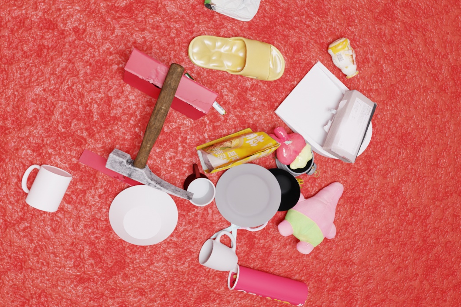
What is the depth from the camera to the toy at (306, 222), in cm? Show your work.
Edges: (343, 188), (296, 245)
Actual size parallel to the image plane: about 20.7 cm
Size in pixels = sqrt((343 - 296)^2 + (245 - 188)^2) = 74 px
Focal length: about 400 px
Depth = focal length * actual size / size in pixels = 400 * 20.7 / 74 = 111.9 cm
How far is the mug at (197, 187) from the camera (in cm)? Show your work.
Edges: (188, 176), (210, 202)
Actual size parallel to the image plane: about 9.1 cm
Size in pixels = sqrt((210 - 188)^2 + (202 - 176)^2) = 34 px
Depth = focal length * actual size / size in pixels = 400 * 9.1 / 34 = 107.1 cm
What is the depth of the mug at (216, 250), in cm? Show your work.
Edges: (222, 230), (222, 271)
Actual size parallel to the image plane: about 11.1 cm
Size in pixels = 271 - 230 = 41 px
Depth = focal length * actual size / size in pixels = 400 * 11.1 / 41 = 108.3 cm
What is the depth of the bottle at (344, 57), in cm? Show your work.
Edges: (335, 40), (353, 76)
Actual size parallel to the image plane: about 11.2 cm
Size in pixels = sqrt((353 - 335)^2 + (76 - 40)^2) = 40 px
Depth = focal length * actual size / size in pixels = 400 * 11.2 / 40 = 112.0 cm
